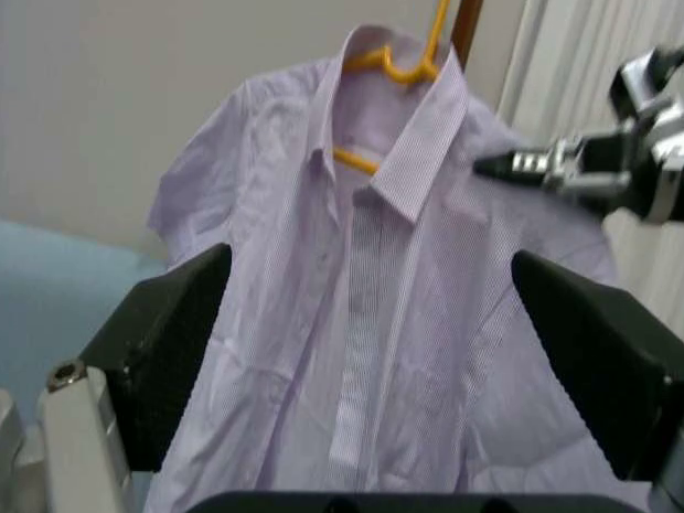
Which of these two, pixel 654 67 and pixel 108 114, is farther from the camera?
pixel 108 114

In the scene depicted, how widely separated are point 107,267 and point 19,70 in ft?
0.672

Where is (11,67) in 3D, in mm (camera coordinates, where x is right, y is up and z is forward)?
(-401, 172, 432)

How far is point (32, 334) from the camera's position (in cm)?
40.7

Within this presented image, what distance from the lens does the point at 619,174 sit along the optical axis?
248 mm

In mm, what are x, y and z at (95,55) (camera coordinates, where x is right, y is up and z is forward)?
(-333, 203, 479)

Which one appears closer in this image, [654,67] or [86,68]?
[654,67]

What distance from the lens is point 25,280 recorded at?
0.407 metres

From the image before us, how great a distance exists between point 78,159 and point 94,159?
18 millimetres

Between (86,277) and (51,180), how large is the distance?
0.125 meters

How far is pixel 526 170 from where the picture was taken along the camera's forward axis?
0.270 meters

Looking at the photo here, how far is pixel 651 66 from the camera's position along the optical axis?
0.275 meters

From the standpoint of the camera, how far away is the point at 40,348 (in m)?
0.413

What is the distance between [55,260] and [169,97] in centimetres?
23.6

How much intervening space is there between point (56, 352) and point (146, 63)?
31.7 cm

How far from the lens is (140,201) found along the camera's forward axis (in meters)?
0.554

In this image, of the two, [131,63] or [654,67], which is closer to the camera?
[654,67]

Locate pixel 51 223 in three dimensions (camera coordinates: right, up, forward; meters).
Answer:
(-0.402, 0.034, 0.489)

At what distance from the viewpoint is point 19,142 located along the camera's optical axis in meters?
0.451

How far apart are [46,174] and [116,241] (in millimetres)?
107

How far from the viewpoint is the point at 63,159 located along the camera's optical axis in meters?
0.482
